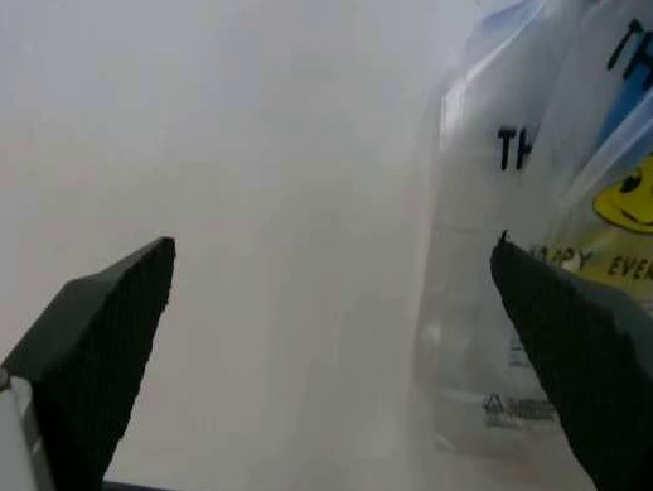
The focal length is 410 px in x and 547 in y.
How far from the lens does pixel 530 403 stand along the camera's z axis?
458 millimetres

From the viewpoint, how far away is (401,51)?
1.413 feet

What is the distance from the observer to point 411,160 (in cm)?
45.6

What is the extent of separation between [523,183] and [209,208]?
0.34 meters

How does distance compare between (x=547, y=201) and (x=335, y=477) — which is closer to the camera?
(x=547, y=201)

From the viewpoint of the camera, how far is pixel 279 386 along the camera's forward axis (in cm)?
52.7

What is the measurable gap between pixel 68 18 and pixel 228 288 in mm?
286

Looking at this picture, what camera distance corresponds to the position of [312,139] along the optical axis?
454 mm

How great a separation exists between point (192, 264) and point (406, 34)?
0.31 m

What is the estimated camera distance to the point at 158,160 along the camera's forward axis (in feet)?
1.52

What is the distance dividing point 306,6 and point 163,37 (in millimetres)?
157

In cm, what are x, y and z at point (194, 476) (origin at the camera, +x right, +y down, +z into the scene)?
(-18.7, 24.6, 56.5)

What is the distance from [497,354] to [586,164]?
17.0cm

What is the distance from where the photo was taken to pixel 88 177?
1.535ft

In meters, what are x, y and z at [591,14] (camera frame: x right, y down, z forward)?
(0.246, -0.161, 0.397)

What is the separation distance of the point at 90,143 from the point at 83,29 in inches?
3.66

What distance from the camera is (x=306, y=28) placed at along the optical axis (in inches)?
16.83

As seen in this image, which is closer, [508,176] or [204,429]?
[508,176]

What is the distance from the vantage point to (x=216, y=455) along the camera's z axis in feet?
1.82

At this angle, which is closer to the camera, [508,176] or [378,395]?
[508,176]

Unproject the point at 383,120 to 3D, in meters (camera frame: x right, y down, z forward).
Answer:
(0.062, -0.101, 0.447)
